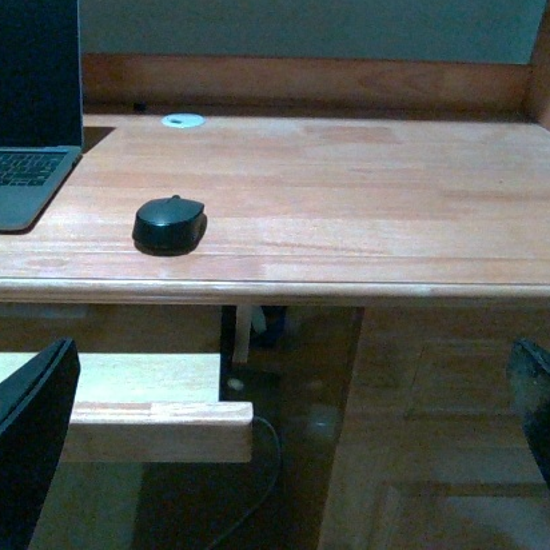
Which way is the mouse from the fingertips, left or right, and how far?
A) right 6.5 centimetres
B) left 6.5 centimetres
B
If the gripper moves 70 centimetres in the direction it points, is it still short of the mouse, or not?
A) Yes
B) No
B
